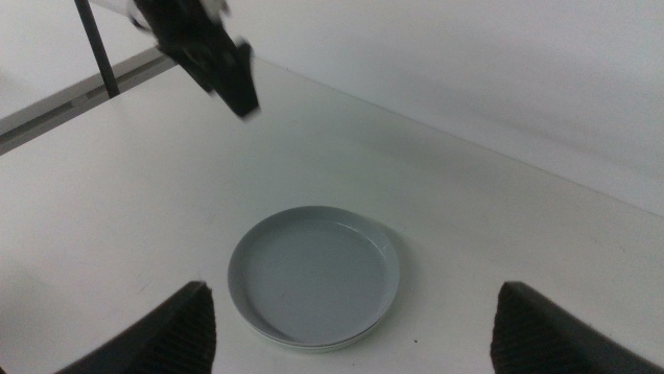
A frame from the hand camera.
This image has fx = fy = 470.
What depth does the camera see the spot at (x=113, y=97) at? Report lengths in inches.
31.9
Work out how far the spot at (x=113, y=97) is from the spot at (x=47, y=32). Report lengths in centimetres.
32.0
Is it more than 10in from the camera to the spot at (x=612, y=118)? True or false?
true
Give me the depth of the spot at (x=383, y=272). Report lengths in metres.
0.529
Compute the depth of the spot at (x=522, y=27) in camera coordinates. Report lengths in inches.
23.0
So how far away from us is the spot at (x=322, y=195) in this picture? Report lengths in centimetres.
62.8
